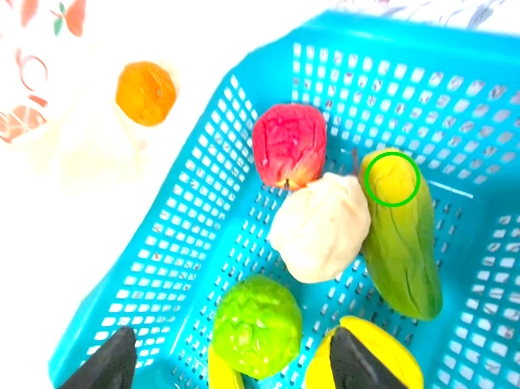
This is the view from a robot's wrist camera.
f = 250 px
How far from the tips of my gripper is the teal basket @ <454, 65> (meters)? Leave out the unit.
0.191

